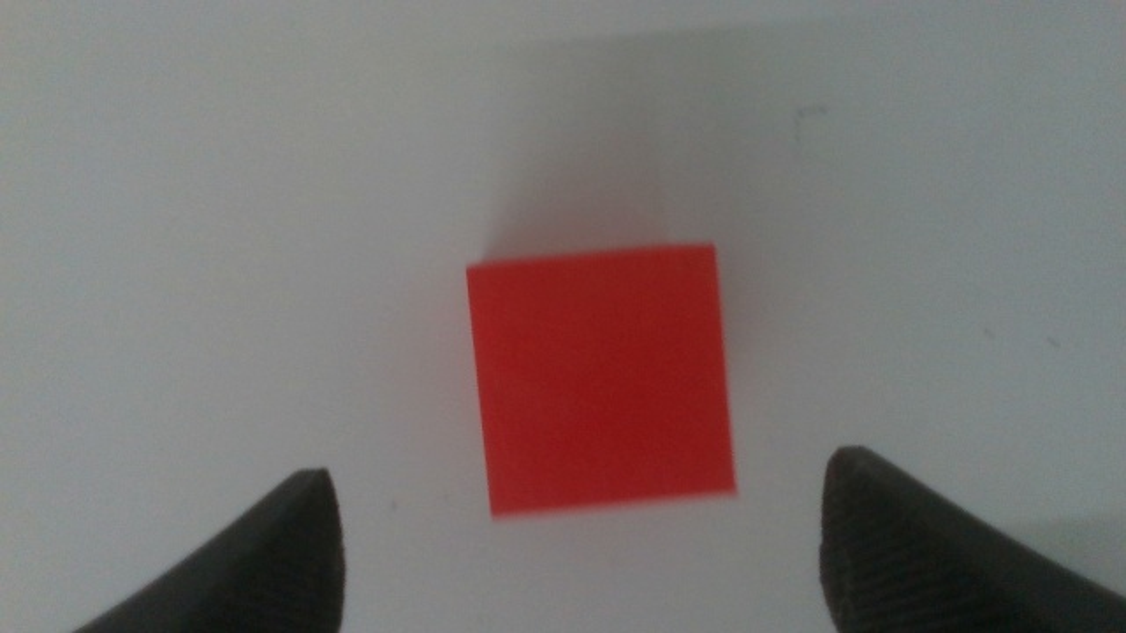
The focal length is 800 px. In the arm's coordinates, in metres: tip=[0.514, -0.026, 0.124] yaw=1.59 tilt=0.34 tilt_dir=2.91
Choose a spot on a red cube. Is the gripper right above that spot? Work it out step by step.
Red cube: at (595, 322)
Spot straight below the gripper: (567, 466)
Offset right in the image ≈ 0.007 m
Offset up in the image ≈ 0.029 m
Image right, in the arm's axes = (cos(yaw), sin(yaw)) = (cos(1.59), sin(1.59)) = (-0.019, 1.000)
Image up, in the arm's axes = (-sin(yaw), cos(yaw)) = (-1.000, -0.019)
Move = offset right × image right + offset up × image up = 0.007 × (-0.019, 1.000) + 0.029 × (-1.000, -0.019) = (-0.029, 0.006) m
Target = tip + move = (0.514, -0.026) + (-0.029, 0.006) = (0.485, -0.020) m
Distance to move = √((-0.029)² + 0.006²) = 0.030 m
Lined up (within 0.02 m)? 0.030 ≥ 0.02, so no
